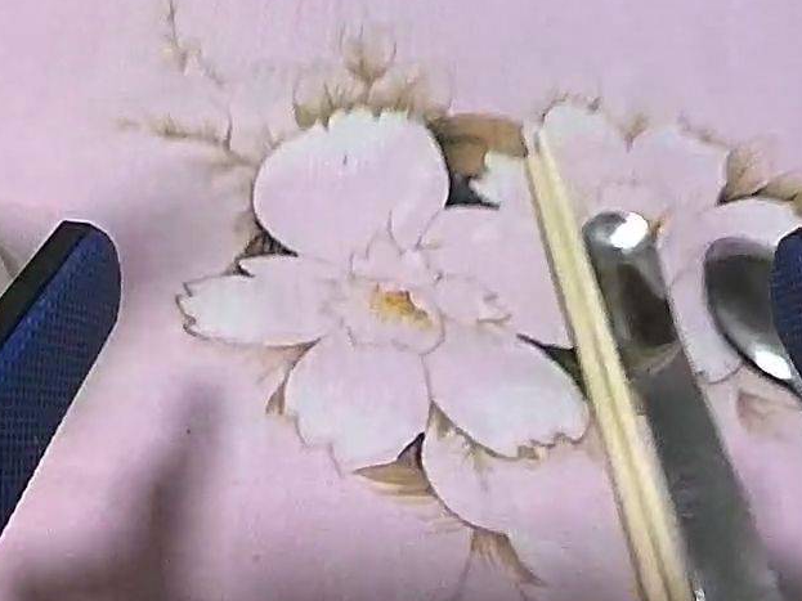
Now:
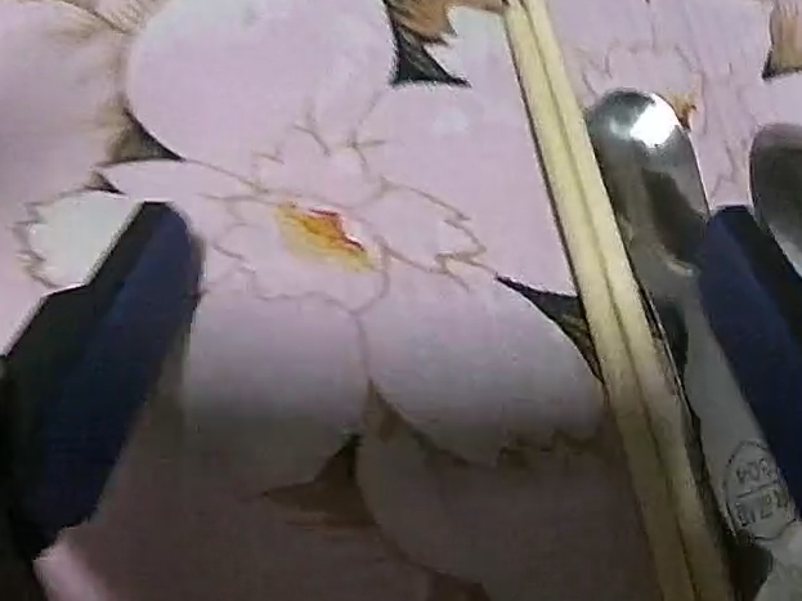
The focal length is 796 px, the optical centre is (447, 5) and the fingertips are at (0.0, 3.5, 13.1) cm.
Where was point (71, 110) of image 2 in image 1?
[214, 218]
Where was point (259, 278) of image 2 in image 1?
[355, 333]
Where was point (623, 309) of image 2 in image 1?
[604, 356]
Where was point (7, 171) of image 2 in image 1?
[167, 259]
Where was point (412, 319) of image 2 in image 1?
[460, 360]
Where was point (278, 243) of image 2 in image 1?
[368, 311]
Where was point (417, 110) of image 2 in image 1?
[463, 224]
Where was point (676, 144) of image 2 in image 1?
[645, 247]
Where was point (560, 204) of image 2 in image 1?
[562, 288]
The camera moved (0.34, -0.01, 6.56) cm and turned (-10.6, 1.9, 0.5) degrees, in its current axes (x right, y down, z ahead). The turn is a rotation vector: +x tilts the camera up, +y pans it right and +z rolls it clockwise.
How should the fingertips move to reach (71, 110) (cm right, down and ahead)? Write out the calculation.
Match in image 1: (214, 218)
Lens distortion: too large to triangulate
Depth ≈ 13.7 cm
Right of the camera ≈ -7.1 cm
Down from the camera ≈ 2.0 cm
From the fingertips = (right, down, depth) - fingertips = (-7.1, 2.0, 13.7) - (0.0, 3.5, 13.1) = (-7.1, -1.5, 0.6) cm
Would closing now pinch that exact spot? no
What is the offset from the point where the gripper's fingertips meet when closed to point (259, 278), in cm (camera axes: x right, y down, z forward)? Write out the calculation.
Match in image 1: (355, 333)
Lens distortion: too large to triangulate
Depth ≈ 12.1 cm
Right of the camera ≈ -3.0 cm
Down from the camera ≈ 4.4 cm
From the fingertips = (right, down, depth) - fingertips = (-3.0, 4.4, 12.1) - (0.0, 3.5, 13.1) = (-3.0, 0.9, -1.0) cm
Would closing now pinch that exact spot? maybe
